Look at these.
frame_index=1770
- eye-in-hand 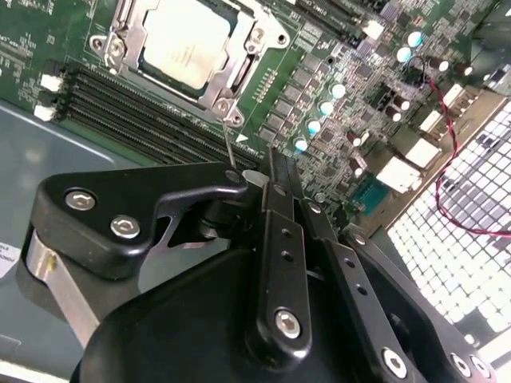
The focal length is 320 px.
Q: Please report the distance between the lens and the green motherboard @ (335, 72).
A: approximately 19.3 cm
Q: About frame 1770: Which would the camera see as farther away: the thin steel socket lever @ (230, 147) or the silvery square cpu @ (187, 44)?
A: the thin steel socket lever
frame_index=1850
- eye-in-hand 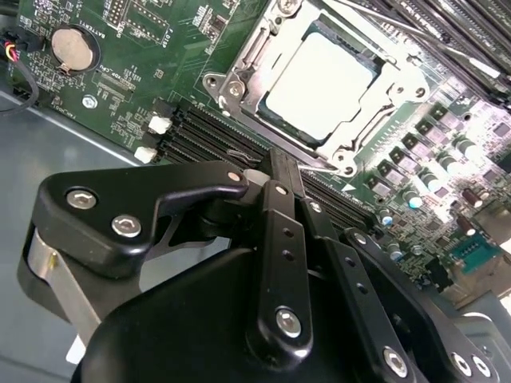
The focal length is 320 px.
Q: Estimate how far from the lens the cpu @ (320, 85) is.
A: approximately 15.7 cm
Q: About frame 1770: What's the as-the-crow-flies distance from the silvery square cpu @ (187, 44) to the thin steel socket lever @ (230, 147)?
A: approximately 6.8 cm
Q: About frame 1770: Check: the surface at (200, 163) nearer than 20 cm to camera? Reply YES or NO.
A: YES
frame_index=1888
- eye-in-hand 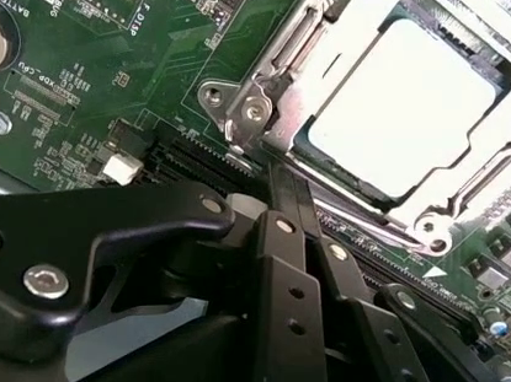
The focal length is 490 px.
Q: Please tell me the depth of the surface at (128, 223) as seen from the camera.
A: approximately 9.3 cm
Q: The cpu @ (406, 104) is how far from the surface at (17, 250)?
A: approximately 11.0 cm
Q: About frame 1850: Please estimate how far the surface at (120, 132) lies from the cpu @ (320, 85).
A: approximately 11.6 cm
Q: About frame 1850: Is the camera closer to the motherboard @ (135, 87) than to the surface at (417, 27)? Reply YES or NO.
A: NO
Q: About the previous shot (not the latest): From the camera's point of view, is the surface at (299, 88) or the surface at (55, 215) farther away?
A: the surface at (299, 88)
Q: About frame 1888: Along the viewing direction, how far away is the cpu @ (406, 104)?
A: approximately 14.2 cm
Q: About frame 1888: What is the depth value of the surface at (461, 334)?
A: approximately 18.4 cm
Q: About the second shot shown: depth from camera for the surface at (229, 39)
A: approximately 15.5 cm
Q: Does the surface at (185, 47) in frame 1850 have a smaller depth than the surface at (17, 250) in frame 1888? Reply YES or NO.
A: NO
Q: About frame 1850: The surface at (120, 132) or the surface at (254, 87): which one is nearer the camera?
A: the surface at (254, 87)
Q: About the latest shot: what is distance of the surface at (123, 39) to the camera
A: approximately 14.3 cm
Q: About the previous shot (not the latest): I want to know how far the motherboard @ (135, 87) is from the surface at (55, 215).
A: approximately 12.1 cm
